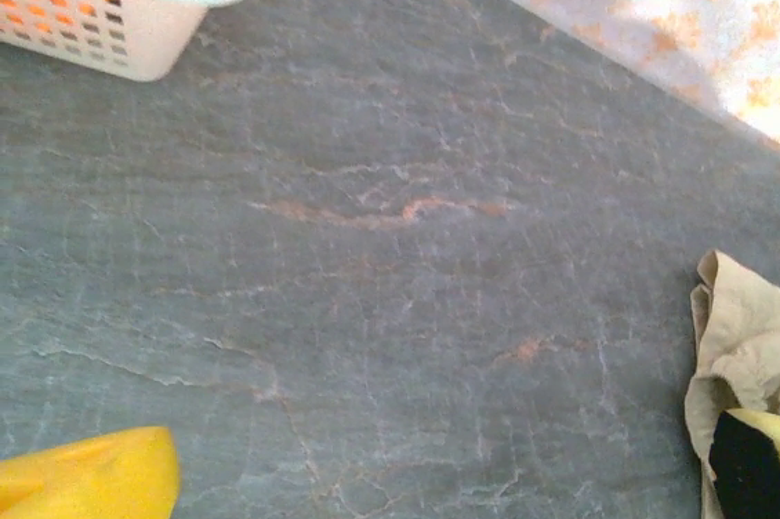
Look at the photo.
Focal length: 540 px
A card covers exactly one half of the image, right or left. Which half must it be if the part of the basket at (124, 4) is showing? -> right
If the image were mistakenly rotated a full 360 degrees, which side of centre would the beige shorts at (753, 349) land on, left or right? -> right
